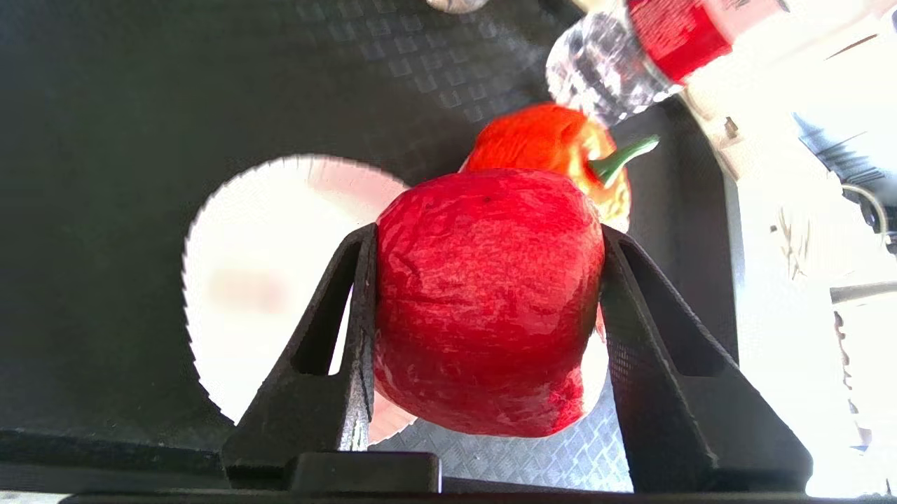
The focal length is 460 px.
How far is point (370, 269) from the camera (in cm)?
10.2
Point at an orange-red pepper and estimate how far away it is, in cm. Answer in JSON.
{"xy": [539, 140], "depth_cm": 18.7}
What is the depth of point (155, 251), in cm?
15.0
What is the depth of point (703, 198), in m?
0.35
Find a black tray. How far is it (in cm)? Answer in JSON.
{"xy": [140, 105], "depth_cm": 15.7}
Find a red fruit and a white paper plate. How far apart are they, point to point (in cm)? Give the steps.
Red fruit: at (483, 301), depth: about 9.2 cm
White paper plate: at (259, 280), depth: about 15.9 cm
Difference in the image plane: about 7.3 cm
Depth difference = 15.9 - 9.2 = 6.7 cm
Distance = sqrt(difference in the image plane^2 + depth difference^2) = sqrt(7.3^2 + 6.7^2) = 9.9 cm
